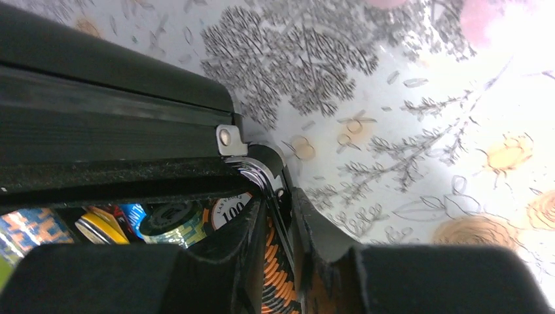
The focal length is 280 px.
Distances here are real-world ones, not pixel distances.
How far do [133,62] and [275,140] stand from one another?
8.4cm

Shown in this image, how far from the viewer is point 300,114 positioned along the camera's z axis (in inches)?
5.58

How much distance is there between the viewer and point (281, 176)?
14.9cm

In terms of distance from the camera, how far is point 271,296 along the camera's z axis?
0.149m

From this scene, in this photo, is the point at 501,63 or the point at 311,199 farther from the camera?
the point at 311,199

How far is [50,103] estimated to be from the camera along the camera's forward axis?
6.5 centimetres

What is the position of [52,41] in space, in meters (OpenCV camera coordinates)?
(-0.053, -0.027, 0.064)

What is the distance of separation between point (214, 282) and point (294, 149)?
0.111 m

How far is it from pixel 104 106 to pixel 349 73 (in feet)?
0.312

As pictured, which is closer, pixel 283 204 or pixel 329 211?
pixel 283 204

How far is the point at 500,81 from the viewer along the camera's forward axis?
4.33 inches

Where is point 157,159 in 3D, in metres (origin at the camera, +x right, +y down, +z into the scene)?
(-0.039, 0.000, 0.090)

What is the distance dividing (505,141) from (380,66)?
0.208 feet

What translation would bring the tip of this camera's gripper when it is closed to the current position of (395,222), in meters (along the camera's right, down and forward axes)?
(0.066, 0.017, 0.010)

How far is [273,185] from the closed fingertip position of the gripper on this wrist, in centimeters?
1.4

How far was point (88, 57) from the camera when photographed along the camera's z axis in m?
0.071

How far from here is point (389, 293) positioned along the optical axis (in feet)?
0.099

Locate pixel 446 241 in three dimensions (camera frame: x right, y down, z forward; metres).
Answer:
(0.092, 0.045, 0.156)

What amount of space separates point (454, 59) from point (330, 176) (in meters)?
0.078

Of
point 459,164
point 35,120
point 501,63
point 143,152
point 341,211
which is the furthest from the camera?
point 341,211

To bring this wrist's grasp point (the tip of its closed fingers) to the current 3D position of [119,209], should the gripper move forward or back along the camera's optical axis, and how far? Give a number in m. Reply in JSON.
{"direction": "forward", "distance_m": 0.059}

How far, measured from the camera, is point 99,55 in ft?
0.241

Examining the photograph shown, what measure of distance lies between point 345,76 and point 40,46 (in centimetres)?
10.5

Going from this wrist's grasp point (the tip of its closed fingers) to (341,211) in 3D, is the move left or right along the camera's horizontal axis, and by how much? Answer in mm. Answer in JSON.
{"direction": "right", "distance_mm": 37}

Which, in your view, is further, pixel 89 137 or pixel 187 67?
pixel 187 67

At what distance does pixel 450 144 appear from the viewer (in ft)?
0.421

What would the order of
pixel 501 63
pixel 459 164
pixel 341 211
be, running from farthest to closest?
pixel 341 211 > pixel 459 164 > pixel 501 63
